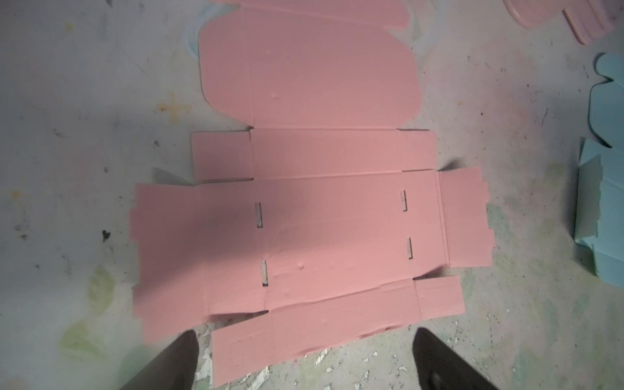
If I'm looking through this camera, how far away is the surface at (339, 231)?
The surface at (339, 231) sits about 20.3cm away.

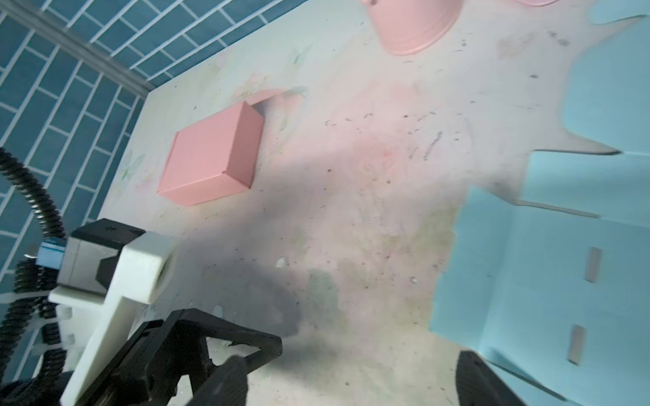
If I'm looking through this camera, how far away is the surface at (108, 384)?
The surface at (108, 384) sits about 17.3cm away.

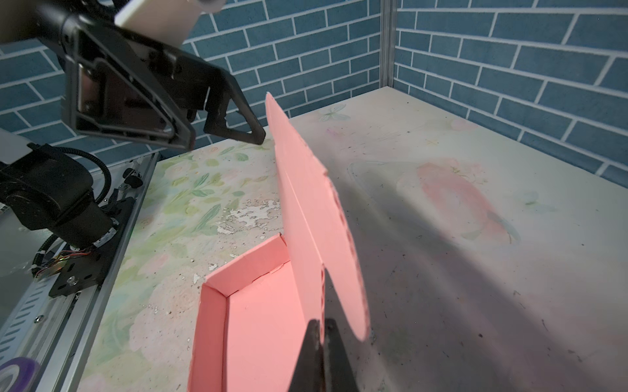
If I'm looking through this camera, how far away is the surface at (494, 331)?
The surface at (494, 331) sits about 21.3cm away.

